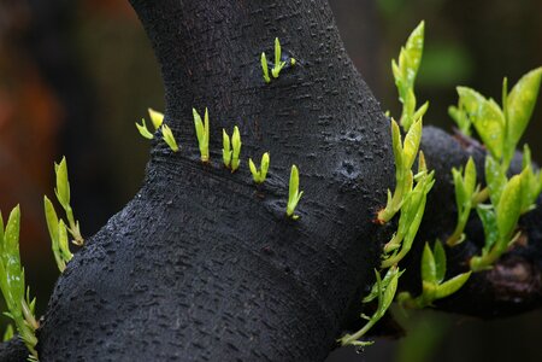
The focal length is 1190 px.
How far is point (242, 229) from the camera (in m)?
0.38
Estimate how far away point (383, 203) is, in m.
0.40
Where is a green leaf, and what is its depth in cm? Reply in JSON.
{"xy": [484, 120], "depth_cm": 48.5}
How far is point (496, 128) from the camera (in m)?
0.48
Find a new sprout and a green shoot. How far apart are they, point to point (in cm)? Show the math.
New sprout: pixel (65, 200), depth ≈ 40.9 cm
Green shoot: pixel (408, 76), depth ≈ 47.5 cm
Gap in the image plane ≈ 13.4 cm
Depth gap = 47.5 − 40.9 = 6.6 cm
Total distance = √(gap in the image plane² + depth gap²) = √(13.4² + 6.6²) = 14.9 cm
